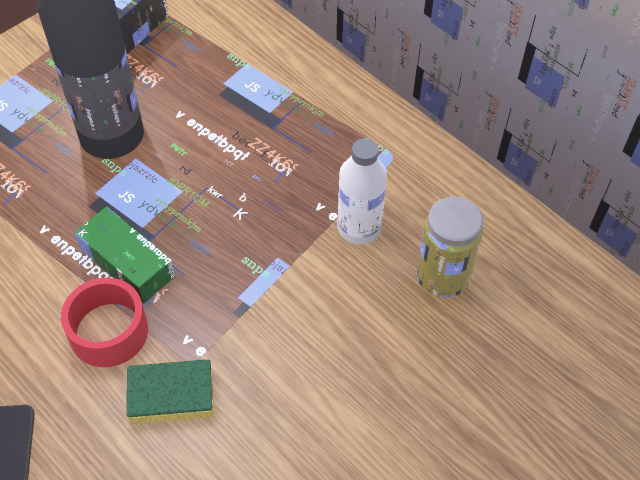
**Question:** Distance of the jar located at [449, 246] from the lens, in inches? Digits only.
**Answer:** 41.4

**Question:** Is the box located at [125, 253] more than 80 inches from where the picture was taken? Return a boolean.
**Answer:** false

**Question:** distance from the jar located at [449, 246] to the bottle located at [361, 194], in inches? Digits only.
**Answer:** 4.8

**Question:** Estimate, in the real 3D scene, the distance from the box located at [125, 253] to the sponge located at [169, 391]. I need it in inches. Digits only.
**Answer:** 7.3

